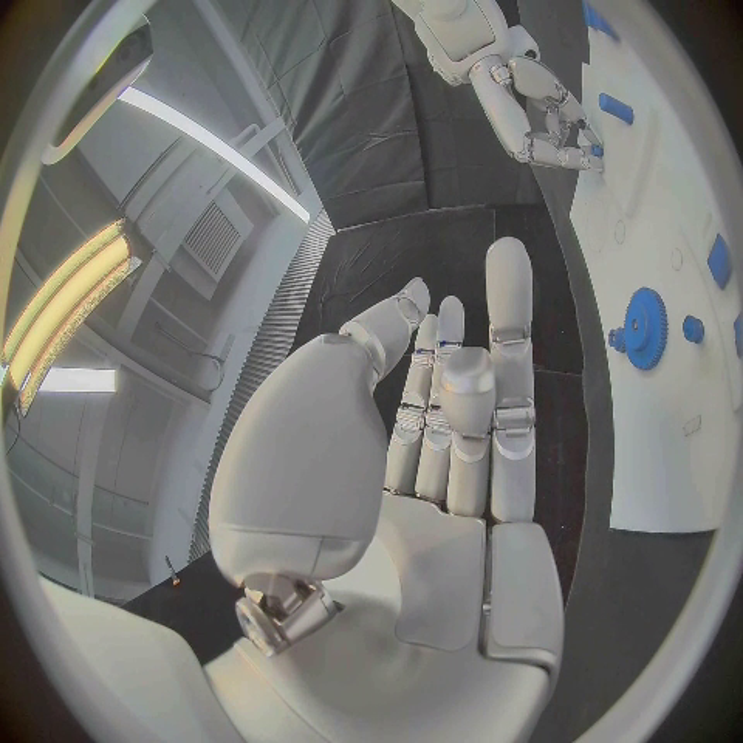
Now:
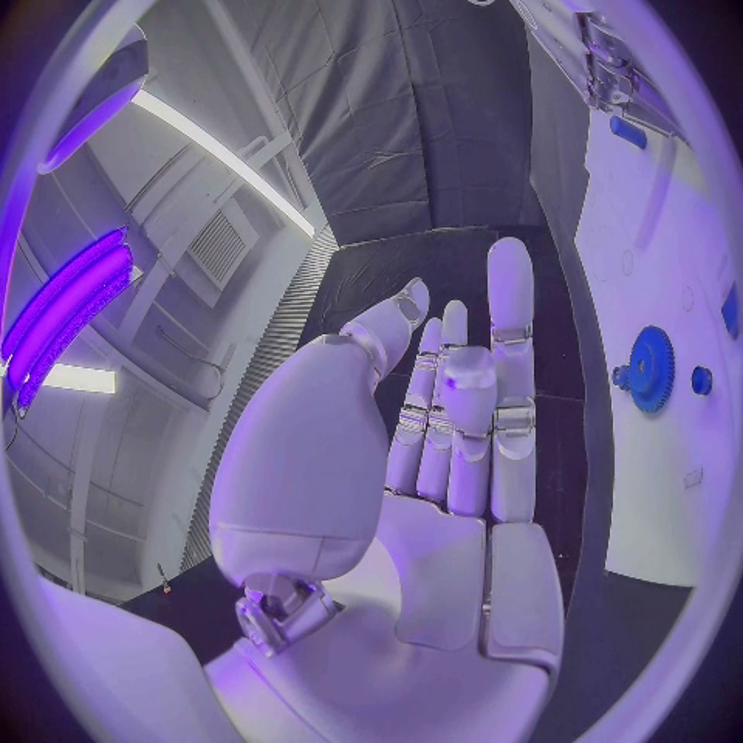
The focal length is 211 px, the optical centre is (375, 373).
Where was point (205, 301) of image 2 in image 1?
[201, 293]
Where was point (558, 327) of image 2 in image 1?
[556, 303]
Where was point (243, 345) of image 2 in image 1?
[242, 335]
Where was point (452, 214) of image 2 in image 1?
[449, 194]
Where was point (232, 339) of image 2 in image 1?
[231, 330]
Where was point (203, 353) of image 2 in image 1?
[202, 346]
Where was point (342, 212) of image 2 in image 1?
[338, 196]
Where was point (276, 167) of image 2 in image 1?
[268, 155]
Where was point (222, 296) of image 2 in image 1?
[218, 287]
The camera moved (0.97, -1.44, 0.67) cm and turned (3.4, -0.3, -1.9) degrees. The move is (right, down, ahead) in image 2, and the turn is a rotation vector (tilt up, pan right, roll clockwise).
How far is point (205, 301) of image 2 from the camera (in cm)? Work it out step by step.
In image 1: (201, 293)
Lens distortion: too large to triangulate
Depth by eye ≈ 151.1 cm
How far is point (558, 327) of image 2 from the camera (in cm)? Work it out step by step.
In image 1: (556, 303)
Lens distortion: too large to triangulate
Depth by eye ≈ 66.9 cm
